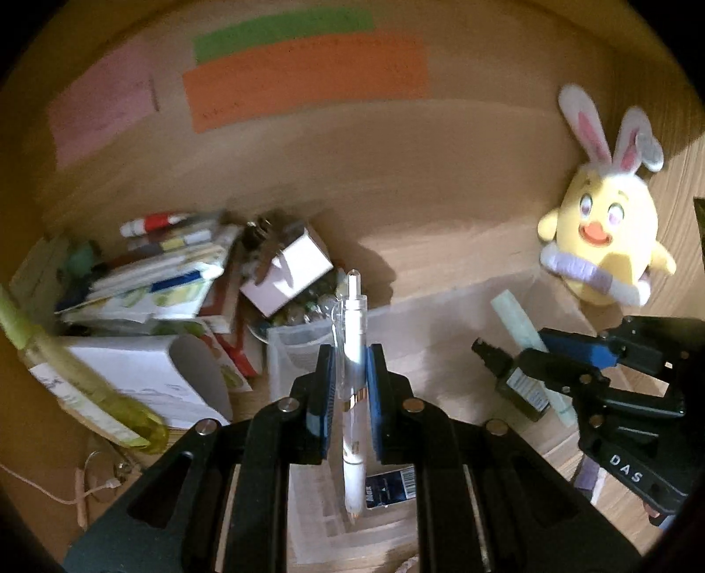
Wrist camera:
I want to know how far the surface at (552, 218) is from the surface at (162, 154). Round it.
About 47 cm
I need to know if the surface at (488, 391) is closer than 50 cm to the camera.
Yes
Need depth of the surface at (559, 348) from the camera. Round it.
About 13 cm
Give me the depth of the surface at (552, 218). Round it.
About 30 cm
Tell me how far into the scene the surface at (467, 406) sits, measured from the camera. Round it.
About 21 cm
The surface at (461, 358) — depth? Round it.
About 24 cm
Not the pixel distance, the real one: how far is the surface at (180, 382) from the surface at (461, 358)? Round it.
About 24 cm
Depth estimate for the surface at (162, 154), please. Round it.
About 18 cm
